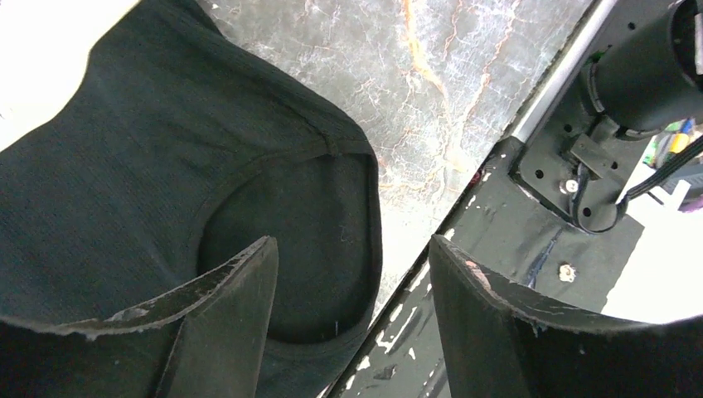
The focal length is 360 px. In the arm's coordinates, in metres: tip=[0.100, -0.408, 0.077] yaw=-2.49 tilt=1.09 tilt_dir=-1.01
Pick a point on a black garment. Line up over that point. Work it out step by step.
Black garment: at (196, 157)
Going straight down, the gripper lands at: (336, 252)
Gap right in the image ~ -0.078 m
Gap up in the image ~ 0.051 m
Image right, in the arm's axes = (cos(yaw), sin(yaw)) = (cos(-2.49), sin(-2.49)) = (-0.795, -0.606)
Image up, in the arm's axes = (-sin(yaw), cos(yaw)) = (0.606, -0.795)
Move = gap right * image right + gap up * image up = -0.078 * (-0.795, -0.606) + 0.051 * (0.606, -0.795) = (0.093, 0.007) m
Target = tip + move = (0.100, -0.408) + (0.093, 0.007) = (0.193, -0.401) m
Distance to move = sqrt(0.093**2 + 0.007**2) = 0.093 m
Already lined up (within 0.02 m)? 0.093 >= 0.02, so no
